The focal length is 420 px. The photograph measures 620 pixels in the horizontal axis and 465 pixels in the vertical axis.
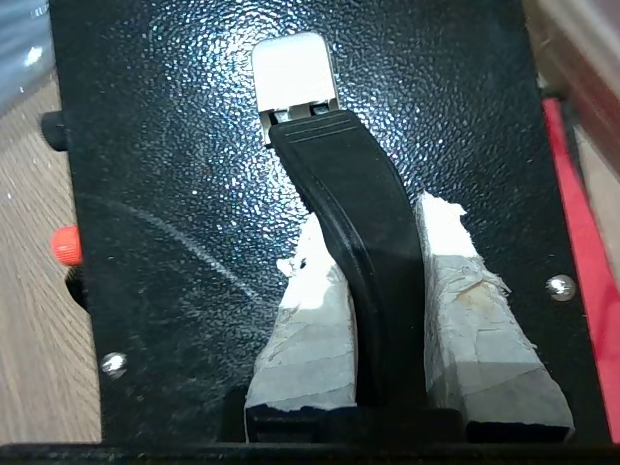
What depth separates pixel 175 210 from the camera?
5.75 inches

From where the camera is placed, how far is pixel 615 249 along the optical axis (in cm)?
34.4

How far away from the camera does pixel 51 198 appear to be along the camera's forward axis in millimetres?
430

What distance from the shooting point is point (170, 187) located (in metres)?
0.146

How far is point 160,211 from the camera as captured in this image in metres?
0.147

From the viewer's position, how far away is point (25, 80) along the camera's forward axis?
447 mm

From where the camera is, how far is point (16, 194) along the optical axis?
0.439 metres

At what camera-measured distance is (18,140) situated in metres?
0.446
